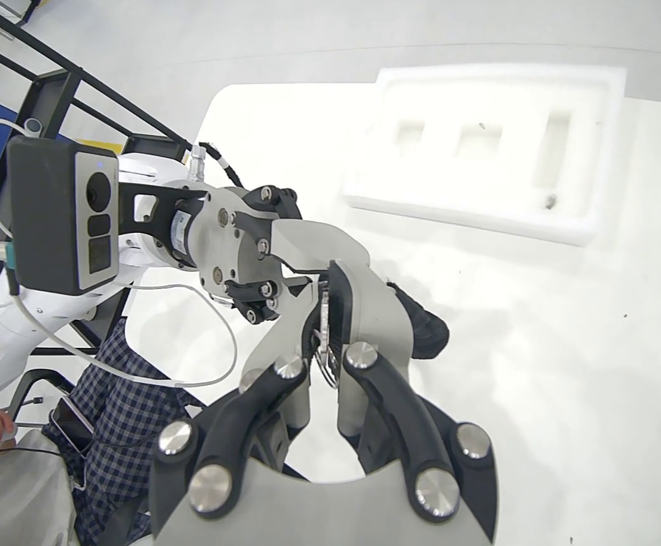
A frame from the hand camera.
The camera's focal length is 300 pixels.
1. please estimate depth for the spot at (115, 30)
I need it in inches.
103.9 in.
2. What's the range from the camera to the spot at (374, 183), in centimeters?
It's roughly 41.9 cm from the lens.
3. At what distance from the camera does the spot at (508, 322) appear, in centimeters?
34.4 cm.
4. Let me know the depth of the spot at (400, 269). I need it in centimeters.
I'd say 41.4 cm.
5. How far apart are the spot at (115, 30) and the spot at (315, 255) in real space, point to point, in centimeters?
That's roughly 386.3 cm.
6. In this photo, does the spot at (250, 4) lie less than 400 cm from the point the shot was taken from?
yes
